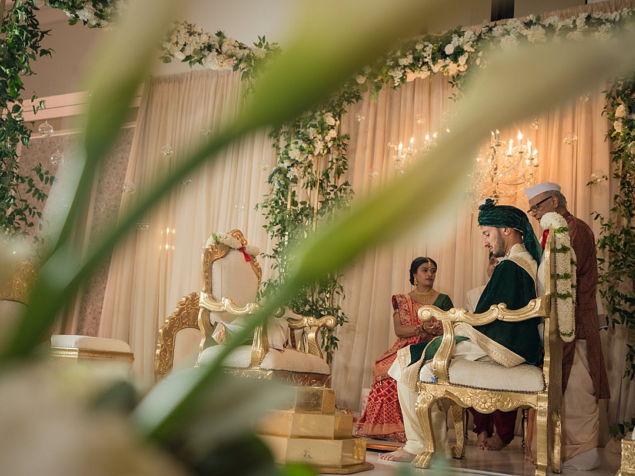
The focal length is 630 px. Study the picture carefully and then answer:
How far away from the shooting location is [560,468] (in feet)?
11.1

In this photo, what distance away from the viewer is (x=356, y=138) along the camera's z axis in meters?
7.08

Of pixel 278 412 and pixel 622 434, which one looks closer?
pixel 278 412

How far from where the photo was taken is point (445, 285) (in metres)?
6.27

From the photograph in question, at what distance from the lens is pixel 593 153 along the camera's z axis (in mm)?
5933

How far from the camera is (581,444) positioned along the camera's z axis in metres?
3.77

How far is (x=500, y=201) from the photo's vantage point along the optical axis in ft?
19.7

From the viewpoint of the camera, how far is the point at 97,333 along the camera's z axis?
7760 mm

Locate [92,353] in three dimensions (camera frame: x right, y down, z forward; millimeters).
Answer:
(-1601, 823, 4510)

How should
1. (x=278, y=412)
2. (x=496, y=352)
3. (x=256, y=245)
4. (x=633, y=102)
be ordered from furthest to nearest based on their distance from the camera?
(x=256, y=245), (x=633, y=102), (x=496, y=352), (x=278, y=412)

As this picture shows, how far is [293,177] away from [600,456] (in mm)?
3440

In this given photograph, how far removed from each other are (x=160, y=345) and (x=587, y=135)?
4306 mm

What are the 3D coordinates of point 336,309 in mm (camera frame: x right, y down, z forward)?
(182, 668, 5932)

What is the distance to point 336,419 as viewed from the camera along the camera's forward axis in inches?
117

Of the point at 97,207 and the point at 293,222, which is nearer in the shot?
the point at 293,222

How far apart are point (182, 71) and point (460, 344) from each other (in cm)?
603

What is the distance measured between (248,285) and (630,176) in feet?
11.0

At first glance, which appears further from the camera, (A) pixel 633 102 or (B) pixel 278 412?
(A) pixel 633 102

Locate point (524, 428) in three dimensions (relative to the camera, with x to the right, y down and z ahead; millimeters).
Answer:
(1773, 1637, 5411)

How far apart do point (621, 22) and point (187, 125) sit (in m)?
5.09

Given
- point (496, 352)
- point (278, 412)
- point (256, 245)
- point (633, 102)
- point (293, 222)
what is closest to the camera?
point (278, 412)

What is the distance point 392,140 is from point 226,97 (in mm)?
2316

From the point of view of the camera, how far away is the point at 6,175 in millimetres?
4889
